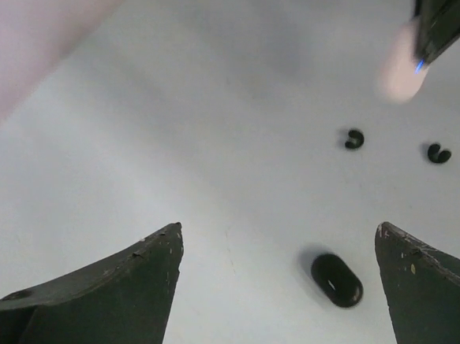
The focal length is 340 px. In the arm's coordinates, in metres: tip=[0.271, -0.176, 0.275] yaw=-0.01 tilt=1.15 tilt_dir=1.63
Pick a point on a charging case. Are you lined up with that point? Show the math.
Charging case: at (336, 279)
Going straight down, the gripper lands at: (316, 262)
Error right in the picture ≈ 0.022 m
Error up in the picture ≈ -0.018 m
Picture right, in the arm's axes = (cos(yaw), sin(yaw)) = (cos(-0.01), sin(-0.01)) = (1.000, -0.010)
Picture up, in the arm's axes = (-sin(yaw), cos(yaw)) = (0.010, 1.000)
Move = error right × picture right + error up × picture up = 0.022 × (1.000, -0.010) + (-0.018) × (0.010, 1.000) = (0.022, -0.018) m
New position = tip + move = (0.271, -0.176) + (0.022, -0.018) = (0.293, -0.194) m
Distance to move = √(0.022² + (-0.018)²) = 0.028 m
Lined up (within 0.02 m)? 0.028 ≥ 0.02, so no
